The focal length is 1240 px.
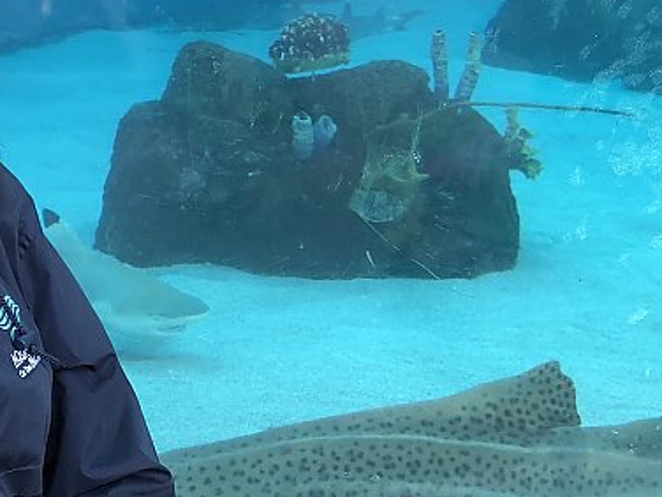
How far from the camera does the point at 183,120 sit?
274 centimetres

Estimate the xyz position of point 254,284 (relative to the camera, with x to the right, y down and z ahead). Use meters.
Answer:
(-0.18, 0.09, 2.90)

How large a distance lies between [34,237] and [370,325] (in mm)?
1459

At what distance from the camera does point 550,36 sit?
9.68ft

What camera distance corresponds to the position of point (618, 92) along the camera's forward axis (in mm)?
3121

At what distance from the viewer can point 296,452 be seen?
2.92m

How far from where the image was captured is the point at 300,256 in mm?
2928

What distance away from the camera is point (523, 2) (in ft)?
9.42

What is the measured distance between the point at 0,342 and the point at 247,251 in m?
1.40

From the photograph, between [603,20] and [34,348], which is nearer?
[34,348]

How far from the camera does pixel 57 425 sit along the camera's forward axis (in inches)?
66.1

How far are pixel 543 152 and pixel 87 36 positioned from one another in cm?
118

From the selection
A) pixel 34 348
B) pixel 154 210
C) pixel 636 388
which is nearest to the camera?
pixel 34 348

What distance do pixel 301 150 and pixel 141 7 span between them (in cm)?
55

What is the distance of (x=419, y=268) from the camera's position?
9.88 ft

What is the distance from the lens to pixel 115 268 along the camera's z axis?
280cm

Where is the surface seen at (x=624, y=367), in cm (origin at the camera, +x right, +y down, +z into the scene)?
(78, 32, 330)

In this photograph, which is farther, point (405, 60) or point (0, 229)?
point (405, 60)

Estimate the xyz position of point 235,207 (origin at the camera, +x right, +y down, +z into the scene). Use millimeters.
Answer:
(-221, -94, 2839)

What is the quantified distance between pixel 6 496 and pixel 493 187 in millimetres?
1817

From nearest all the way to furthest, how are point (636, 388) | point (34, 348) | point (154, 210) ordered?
point (34, 348), point (154, 210), point (636, 388)

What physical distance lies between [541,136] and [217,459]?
1.11 meters
